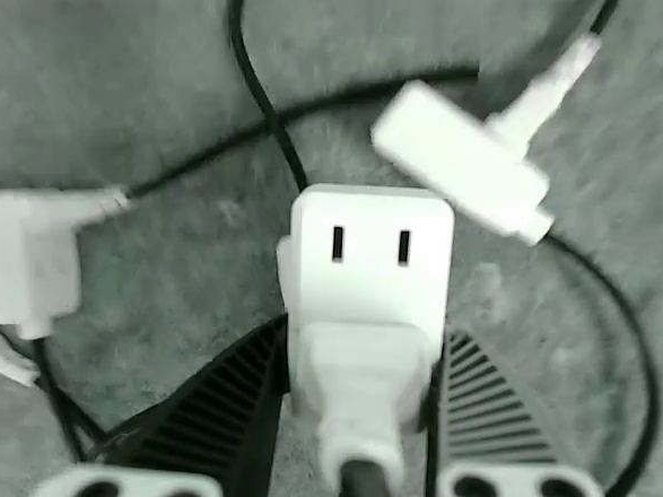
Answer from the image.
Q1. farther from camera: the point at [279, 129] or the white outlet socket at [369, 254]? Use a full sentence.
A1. Measured from the camera, the farther of the point at [279, 129] and the white outlet socket at [369, 254] is the point at [279, 129].

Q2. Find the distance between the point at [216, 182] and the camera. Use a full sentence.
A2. In camera coordinates, the point at [216, 182] has a depth of 0.188 metres.

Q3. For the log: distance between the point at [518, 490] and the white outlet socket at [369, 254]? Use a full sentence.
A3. The point at [518, 490] and the white outlet socket at [369, 254] are 0.048 metres apart.

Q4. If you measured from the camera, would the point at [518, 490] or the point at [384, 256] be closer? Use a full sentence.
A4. Checking the point at [518, 490] against the point at [384, 256], the one with less depth is the point at [518, 490].

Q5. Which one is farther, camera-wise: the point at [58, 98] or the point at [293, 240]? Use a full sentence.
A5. Between the point at [58, 98] and the point at [293, 240], the one lying at greater depth is the point at [58, 98].

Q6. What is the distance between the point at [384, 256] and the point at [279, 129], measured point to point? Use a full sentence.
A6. The direct distance between the point at [384, 256] and the point at [279, 129] works out to 0.083 metres.

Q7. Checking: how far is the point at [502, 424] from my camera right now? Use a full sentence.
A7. The point at [502, 424] sits 0.087 metres from the camera.

